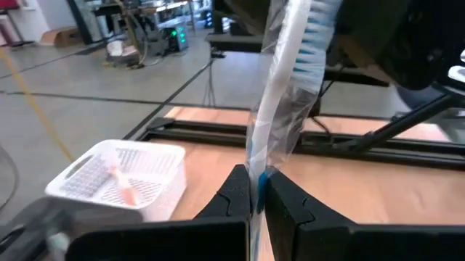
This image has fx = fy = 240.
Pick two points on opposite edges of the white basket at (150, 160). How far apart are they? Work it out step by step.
Physical size ≈ 21.2 cm
Edge pixels: (61, 172), (185, 186)
Apparent size = sqrt((185 - 61)^2 + (186 - 172)^2) = 125 px
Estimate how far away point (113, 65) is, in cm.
419.2
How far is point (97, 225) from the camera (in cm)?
38.9
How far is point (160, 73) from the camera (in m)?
3.73
